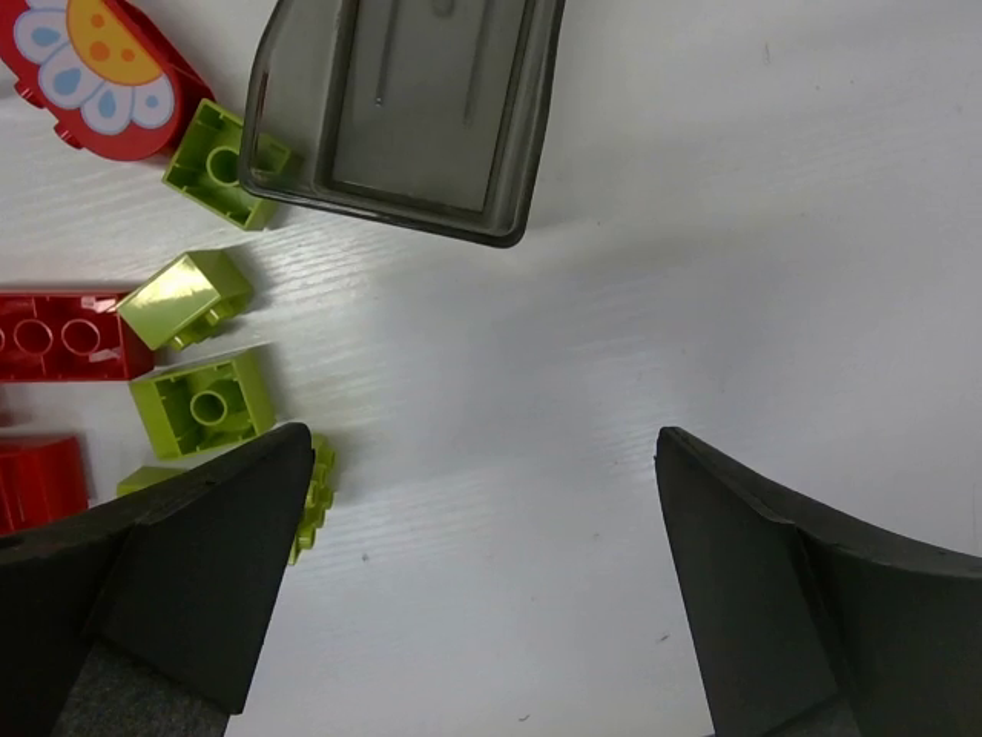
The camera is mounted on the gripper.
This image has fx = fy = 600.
To keep a napkin apart from the daisy at (92, 69), which side of the photo, left or right, should it be placed on?
right
Pushed sideways the short way to the frame's border, which border does the daisy at (92, 69) hit, right or left?
left
